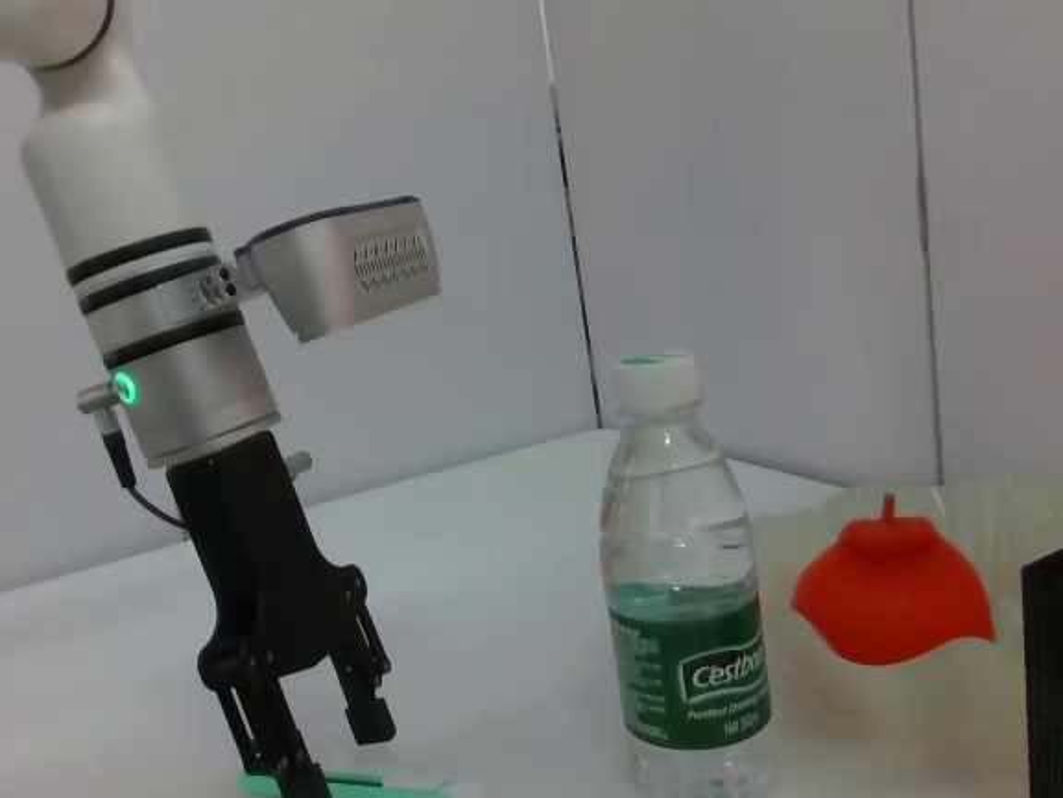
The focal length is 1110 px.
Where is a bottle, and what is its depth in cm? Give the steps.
Location: (676, 544)
Endpoints: (606, 591), (755, 574)
Size in pixels = √((755 − 606)² + (591 − 574)²) = 150 px
Actual size ≈ 5.7 cm
Distance from the camera = focal length × actual size / size in pixels = 1110 × 5.7 / 150 = 42.2 cm
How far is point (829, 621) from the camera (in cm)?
50.6
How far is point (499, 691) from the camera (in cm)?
56.9
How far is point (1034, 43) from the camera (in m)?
0.593
